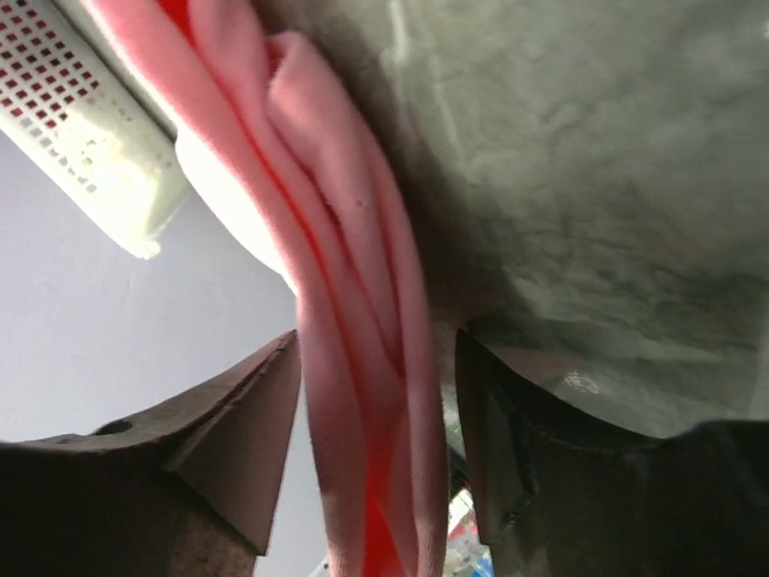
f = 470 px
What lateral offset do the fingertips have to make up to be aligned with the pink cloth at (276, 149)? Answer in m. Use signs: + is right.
-0.016

